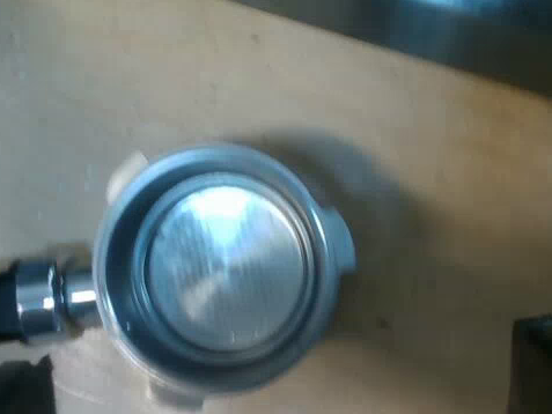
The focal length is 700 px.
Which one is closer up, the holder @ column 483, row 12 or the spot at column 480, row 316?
Pretty sure it's the holder @ column 483, row 12.

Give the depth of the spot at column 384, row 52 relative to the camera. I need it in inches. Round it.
Close to 8 in.

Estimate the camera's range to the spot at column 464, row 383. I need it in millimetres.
The spot at column 464, row 383 sits about 192 mm away.

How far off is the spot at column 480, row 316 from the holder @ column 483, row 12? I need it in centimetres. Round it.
Around 8 cm, point to point.

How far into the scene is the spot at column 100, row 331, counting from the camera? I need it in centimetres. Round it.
21 cm from the camera.

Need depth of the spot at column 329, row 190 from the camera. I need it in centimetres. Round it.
20 cm from the camera.

